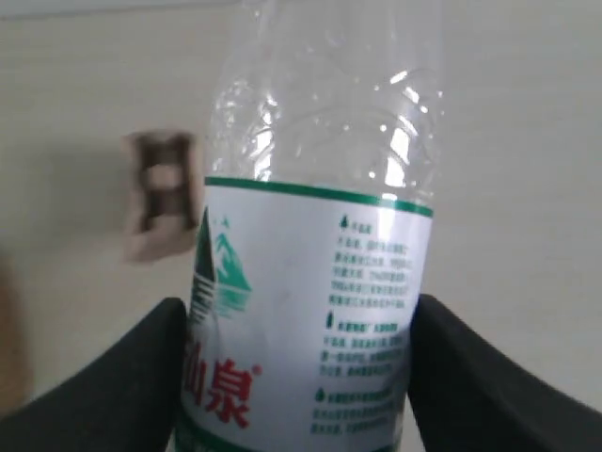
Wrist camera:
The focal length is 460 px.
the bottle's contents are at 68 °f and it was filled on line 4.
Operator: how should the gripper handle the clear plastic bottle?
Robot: hold it firmly but gently around the middle so the thin plastic doesn't get crushed.
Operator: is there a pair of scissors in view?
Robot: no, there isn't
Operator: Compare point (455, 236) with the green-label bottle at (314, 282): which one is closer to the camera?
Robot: The green-label bottle at (314, 282), it seems.
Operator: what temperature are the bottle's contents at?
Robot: 68 °f
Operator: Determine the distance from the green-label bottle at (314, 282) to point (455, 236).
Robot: That's roughly 0.357 meters.
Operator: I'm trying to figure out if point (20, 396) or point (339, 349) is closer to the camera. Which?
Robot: Point (339, 349) is nearer the lens.
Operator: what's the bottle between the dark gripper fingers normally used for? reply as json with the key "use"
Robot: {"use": "holding drinking water"}
